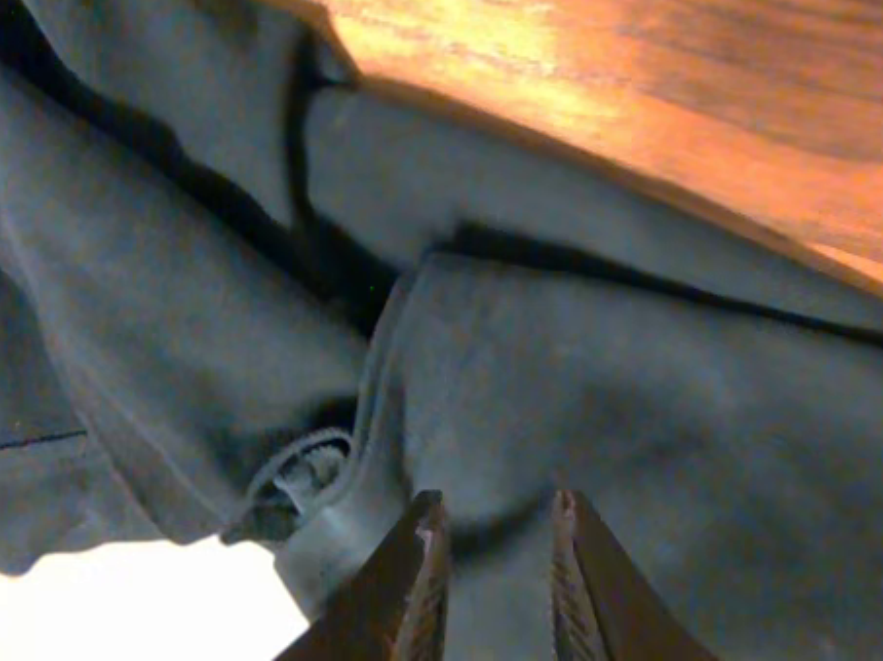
> To center the gripper's aim on the black fabric at (170, 209), which vertical direction in the camera picture?
up
> Quick one: lateral offset from the jaws to the black fabric at (170, 209)?
8.7 cm left
> Tell me the distance between the camera and the black fabric at (170, 209).
16.5 cm
